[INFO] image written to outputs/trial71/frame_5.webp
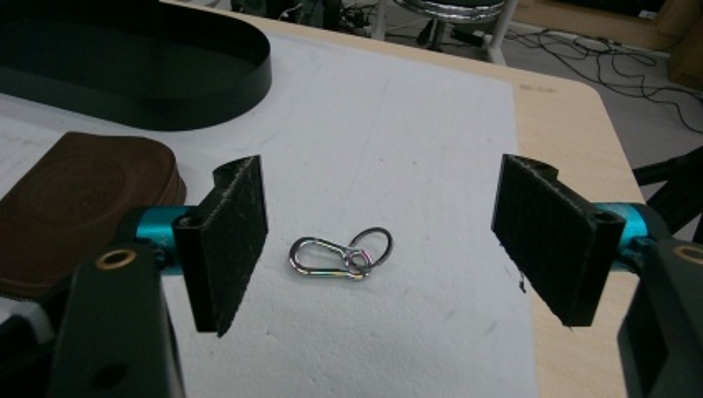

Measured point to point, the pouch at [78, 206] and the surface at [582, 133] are 390 mm apart.
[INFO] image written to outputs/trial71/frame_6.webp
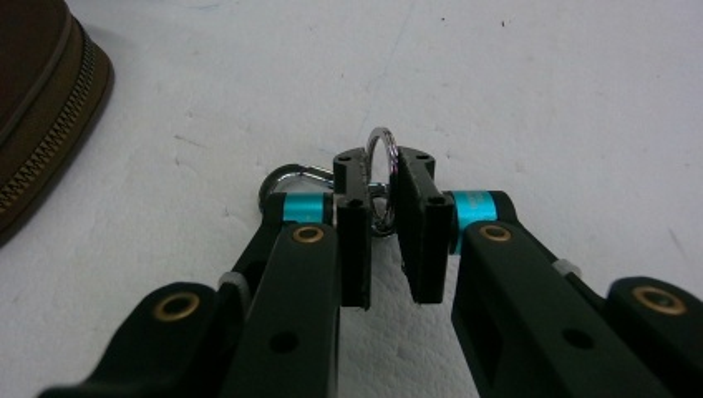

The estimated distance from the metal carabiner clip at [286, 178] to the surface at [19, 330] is 91 mm.
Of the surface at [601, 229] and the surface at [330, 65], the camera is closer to the surface at [601, 229].
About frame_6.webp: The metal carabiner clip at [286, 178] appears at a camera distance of 123 mm.
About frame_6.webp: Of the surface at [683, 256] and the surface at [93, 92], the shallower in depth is the surface at [683, 256].
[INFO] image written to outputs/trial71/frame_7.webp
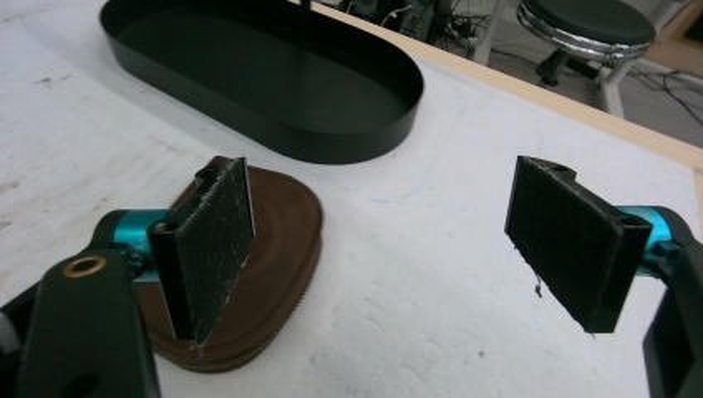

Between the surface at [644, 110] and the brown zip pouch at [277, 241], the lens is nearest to the brown zip pouch at [277, 241].
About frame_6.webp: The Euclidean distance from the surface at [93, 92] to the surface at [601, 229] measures 185 mm.
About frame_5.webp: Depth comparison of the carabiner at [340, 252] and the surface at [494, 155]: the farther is the surface at [494, 155].
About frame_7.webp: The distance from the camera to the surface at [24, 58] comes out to 298 mm.
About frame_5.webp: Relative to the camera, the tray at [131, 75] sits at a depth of 323 mm.
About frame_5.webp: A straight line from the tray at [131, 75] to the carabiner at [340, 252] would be 263 mm long.
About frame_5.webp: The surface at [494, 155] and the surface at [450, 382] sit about 188 mm from each other.
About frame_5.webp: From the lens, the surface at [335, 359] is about 175 mm away.
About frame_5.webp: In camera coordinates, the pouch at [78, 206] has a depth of 191 mm.
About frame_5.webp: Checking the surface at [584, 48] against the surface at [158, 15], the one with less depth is the surface at [158, 15].
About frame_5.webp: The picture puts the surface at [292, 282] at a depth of 201 mm.
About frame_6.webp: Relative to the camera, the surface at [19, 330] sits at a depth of 107 mm.
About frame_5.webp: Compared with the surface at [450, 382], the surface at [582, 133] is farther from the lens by 156 mm.
